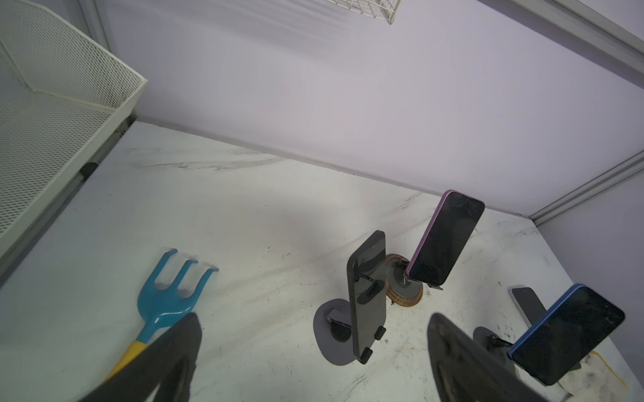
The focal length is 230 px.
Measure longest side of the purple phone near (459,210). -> close to 14.4 centimetres
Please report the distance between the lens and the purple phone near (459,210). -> Estimated at 33.9 centimetres.
